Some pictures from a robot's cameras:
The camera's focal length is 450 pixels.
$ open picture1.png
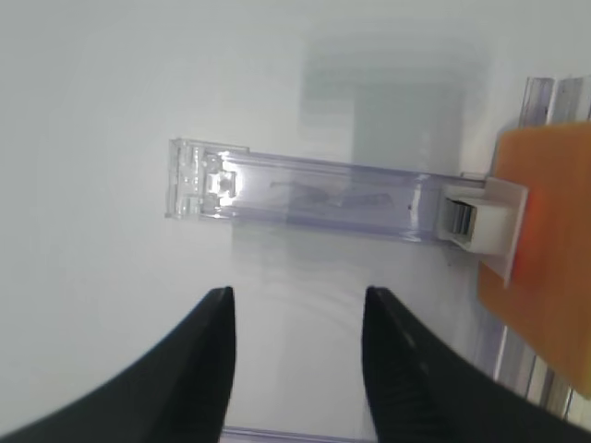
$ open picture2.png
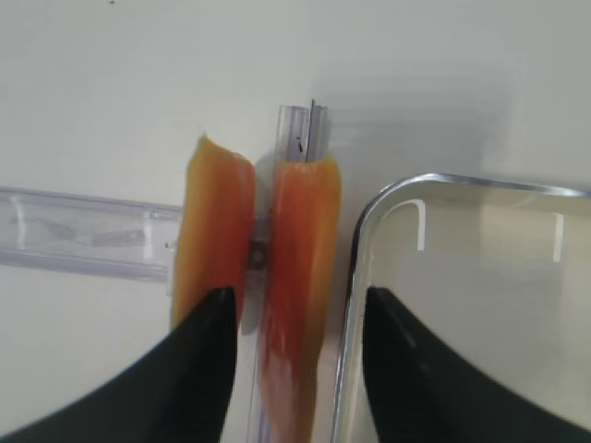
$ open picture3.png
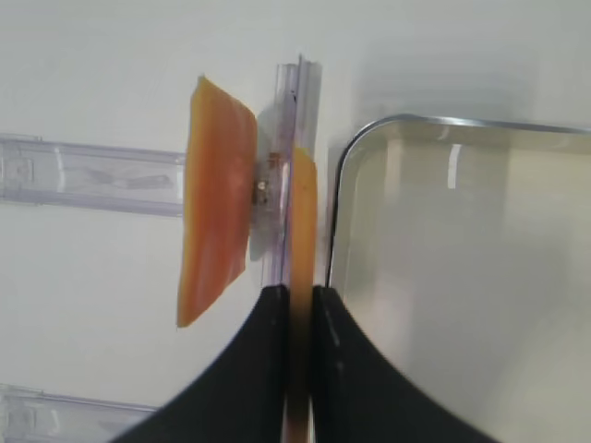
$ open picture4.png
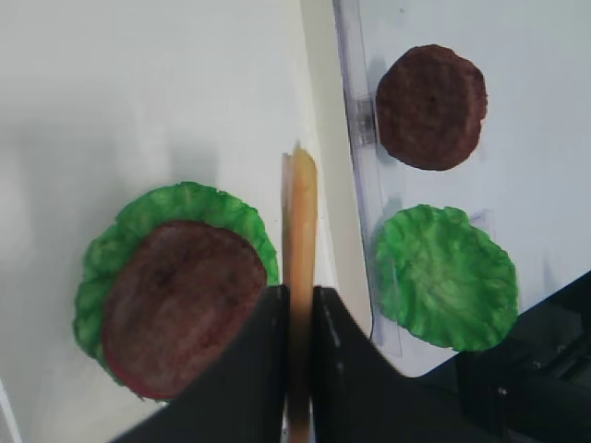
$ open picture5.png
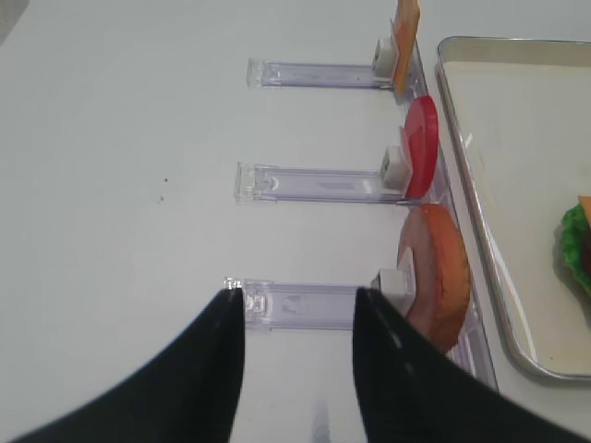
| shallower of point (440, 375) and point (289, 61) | point (440, 375) |
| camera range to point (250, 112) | 45 centimeters |
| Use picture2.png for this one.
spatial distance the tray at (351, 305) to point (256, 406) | 7 centimeters |
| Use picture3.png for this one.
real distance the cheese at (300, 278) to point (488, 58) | 17 centimeters |
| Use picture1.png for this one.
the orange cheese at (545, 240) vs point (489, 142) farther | point (489, 142) |
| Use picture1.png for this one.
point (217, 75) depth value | 22 centimeters |
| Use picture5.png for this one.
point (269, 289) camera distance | 34 centimeters |
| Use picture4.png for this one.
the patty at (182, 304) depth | 23 centimeters |
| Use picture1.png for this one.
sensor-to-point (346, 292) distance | 23 centimeters |
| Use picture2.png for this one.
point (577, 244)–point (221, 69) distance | 17 centimeters |
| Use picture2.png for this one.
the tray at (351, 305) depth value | 20 centimeters |
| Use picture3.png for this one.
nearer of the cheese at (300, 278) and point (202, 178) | the cheese at (300, 278) |
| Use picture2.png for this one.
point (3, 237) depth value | 21 centimeters |
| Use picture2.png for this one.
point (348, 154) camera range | 20 centimeters |
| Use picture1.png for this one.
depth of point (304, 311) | 24 centimeters |
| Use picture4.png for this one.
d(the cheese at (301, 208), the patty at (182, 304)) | 15 centimeters |
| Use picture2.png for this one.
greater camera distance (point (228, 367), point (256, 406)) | point (256, 406) |
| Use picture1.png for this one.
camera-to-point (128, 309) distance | 24 centimeters |
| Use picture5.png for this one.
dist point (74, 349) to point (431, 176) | 28 centimeters |
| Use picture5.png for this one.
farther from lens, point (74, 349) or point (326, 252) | point (326, 252) |
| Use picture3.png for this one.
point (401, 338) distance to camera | 25 centimeters |
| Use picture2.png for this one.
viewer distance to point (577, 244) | 20 centimeters |
